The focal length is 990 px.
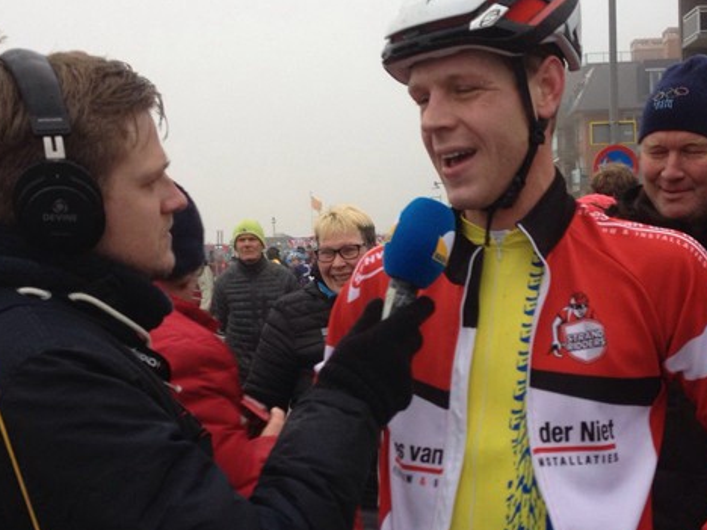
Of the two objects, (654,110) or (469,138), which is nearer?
(469,138)

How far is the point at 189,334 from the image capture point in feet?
8.54

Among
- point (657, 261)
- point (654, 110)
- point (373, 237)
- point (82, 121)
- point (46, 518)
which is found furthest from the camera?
point (373, 237)

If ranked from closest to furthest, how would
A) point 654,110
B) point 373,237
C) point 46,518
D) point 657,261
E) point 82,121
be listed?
point 46,518 < point 82,121 < point 657,261 < point 654,110 < point 373,237

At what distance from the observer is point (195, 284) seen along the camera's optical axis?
3.26 metres

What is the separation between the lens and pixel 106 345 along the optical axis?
5.16 ft

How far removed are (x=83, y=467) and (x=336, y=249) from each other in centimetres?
370

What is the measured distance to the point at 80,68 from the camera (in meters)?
1.72

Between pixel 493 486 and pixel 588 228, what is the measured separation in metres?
0.60

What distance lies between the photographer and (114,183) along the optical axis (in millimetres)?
1719

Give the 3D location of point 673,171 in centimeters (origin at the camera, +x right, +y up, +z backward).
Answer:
(104, 30, -321)

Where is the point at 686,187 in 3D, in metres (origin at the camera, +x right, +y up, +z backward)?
(1.08, 0.25, -3.19)

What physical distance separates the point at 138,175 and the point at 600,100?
58.5 m

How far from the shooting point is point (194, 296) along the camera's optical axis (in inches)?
131

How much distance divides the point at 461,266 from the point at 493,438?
385 mm

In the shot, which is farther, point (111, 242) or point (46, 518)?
point (111, 242)

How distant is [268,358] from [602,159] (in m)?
7.96

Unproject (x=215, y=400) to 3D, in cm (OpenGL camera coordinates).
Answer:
(-35, -34, -247)

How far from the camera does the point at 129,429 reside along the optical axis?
1.45 metres

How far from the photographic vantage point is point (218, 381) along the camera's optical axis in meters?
2.52

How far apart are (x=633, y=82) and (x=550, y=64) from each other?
55519mm

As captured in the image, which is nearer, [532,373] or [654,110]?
[532,373]

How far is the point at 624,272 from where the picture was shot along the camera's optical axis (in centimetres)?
199
